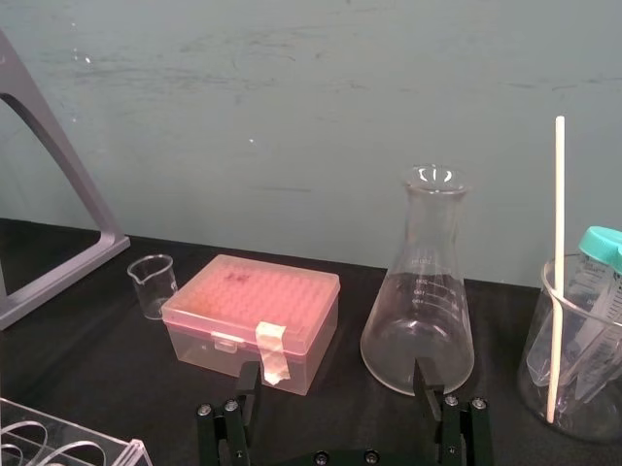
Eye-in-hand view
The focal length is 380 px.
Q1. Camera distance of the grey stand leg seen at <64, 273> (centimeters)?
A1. It's about 39.8 centimeters away.

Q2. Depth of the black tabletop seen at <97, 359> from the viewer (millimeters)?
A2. Depth: 310 millimeters.

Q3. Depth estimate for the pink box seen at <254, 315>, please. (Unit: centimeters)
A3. I'd estimate 27.5 centimeters.

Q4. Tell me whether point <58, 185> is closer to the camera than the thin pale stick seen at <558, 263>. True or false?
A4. False

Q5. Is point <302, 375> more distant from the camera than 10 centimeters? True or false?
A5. True

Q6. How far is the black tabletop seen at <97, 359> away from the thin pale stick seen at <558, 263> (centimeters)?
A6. Best guess: 34.8 centimeters.

